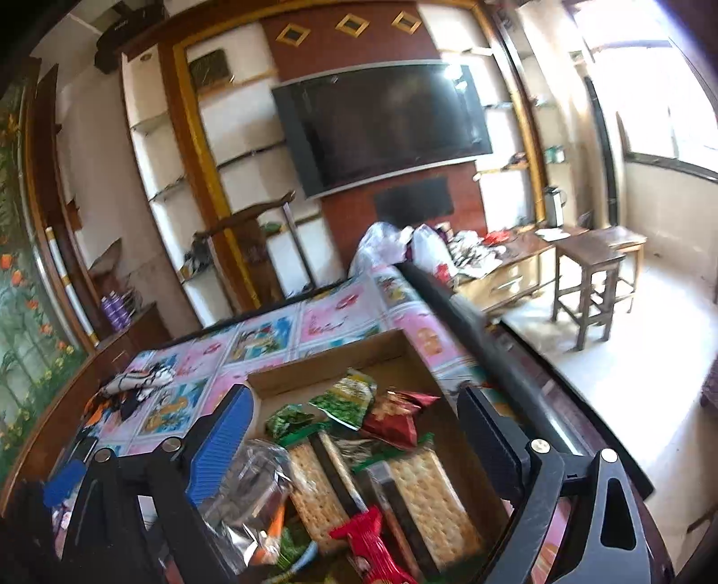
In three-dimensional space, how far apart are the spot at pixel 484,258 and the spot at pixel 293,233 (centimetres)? 101.8 centimetres
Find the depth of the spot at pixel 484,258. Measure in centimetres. 139.0 centimetres
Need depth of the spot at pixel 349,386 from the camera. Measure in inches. 9.0 inches
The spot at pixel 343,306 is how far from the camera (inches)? 19.8 inches
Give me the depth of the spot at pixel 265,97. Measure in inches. 45.9 inches
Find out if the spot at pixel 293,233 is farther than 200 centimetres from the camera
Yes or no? no
